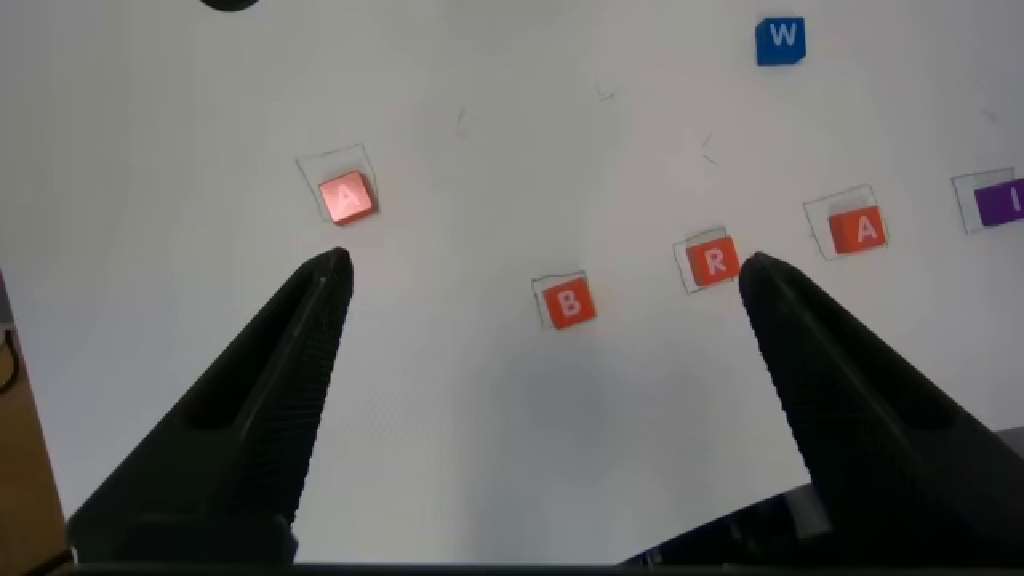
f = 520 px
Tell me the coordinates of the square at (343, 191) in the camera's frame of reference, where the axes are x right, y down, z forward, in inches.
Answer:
(-4.3, -2.6, 14.0)
